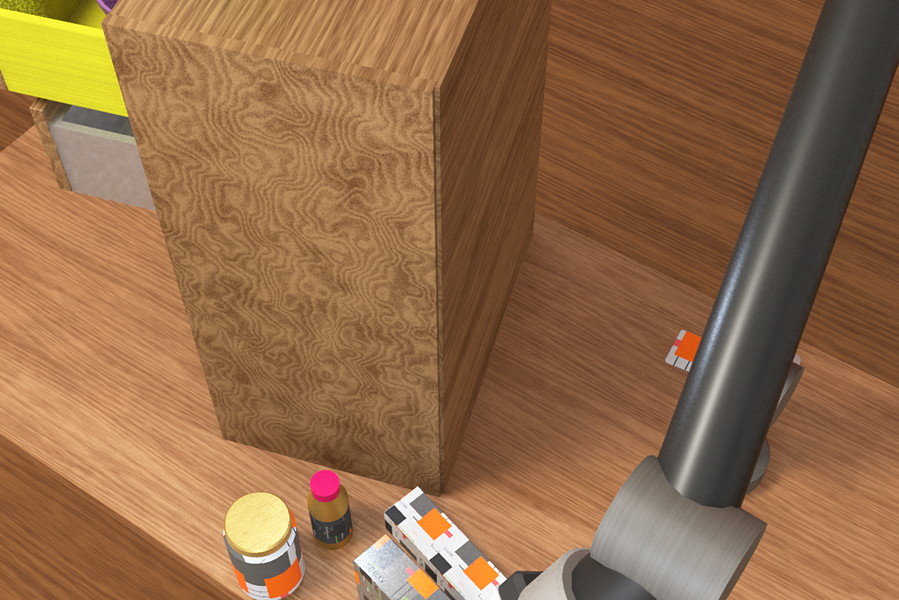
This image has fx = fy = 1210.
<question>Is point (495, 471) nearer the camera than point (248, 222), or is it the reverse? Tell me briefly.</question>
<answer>Comparing point (495, 471) with point (248, 222), the nearer to the camera is point (248, 222).</answer>
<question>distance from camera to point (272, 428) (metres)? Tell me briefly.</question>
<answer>The distance from the camera to point (272, 428) is 1.32 metres.</answer>
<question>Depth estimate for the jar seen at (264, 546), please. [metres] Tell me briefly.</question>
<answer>The estimated depth of the jar seen at (264, 546) from the camera is 1.17 metres.</answer>
